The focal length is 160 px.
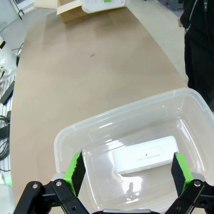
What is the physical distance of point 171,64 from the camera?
0.487m

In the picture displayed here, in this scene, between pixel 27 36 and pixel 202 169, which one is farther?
pixel 27 36

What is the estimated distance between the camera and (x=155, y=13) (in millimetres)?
2169

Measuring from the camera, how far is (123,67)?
516 mm

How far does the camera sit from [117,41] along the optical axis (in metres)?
0.591

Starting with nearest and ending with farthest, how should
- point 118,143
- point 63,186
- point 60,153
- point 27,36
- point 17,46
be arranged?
point 63,186, point 60,153, point 118,143, point 27,36, point 17,46

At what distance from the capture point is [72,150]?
1.213 feet

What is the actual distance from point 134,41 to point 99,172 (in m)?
0.465

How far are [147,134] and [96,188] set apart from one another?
0.183 metres

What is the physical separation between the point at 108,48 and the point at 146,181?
470mm

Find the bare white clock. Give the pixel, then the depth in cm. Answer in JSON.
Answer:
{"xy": [146, 155], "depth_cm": 29.7}

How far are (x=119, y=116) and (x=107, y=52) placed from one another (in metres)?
0.322

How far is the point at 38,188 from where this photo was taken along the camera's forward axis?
0.085 m

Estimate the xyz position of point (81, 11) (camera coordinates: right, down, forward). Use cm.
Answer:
(-14.0, -49.0, 73.1)

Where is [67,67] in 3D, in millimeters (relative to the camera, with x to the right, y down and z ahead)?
(-147, -146, 577)

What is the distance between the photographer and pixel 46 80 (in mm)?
570

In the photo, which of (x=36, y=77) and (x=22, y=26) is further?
(x=22, y=26)

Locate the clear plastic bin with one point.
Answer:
(204, 133)

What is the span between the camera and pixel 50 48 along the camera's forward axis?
674 mm
